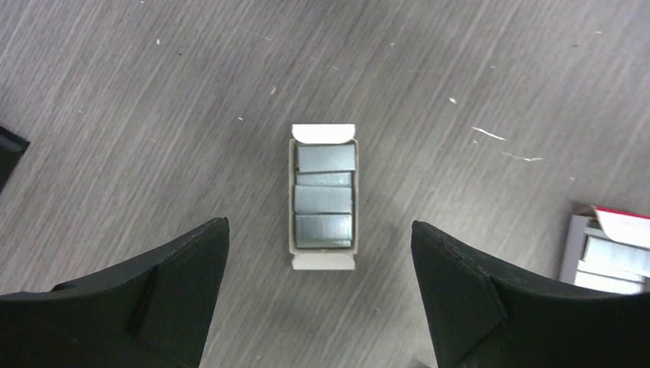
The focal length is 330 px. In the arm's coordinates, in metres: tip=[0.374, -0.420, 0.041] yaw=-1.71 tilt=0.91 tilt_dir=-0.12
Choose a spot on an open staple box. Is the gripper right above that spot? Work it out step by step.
Open staple box: pixel (325, 198)
Where the gripper would land: (319, 225)
Offset right in the image: about 0.003 m
Offset up in the image: about 0.013 m
Image right, in the arm's axes = (cos(yaw), sin(yaw)) = (cos(-1.71), sin(-1.71)) = (-0.139, -0.990)
Image up, in the arm's axes = (-sin(yaw), cos(yaw)) = (0.990, -0.139)
Move = offset right * image right + offset up * image up = 0.003 * (-0.139, -0.990) + 0.013 * (0.990, -0.139) = (0.012, -0.005) m
New position = tip + move = (0.374, -0.420) + (0.012, -0.005) = (0.386, -0.425) m
Distance to move = sqrt(0.012^2 + (-0.005)^2) = 0.013 m
Lined up (within 0.02 m)? 0.013 < 0.02, so yes
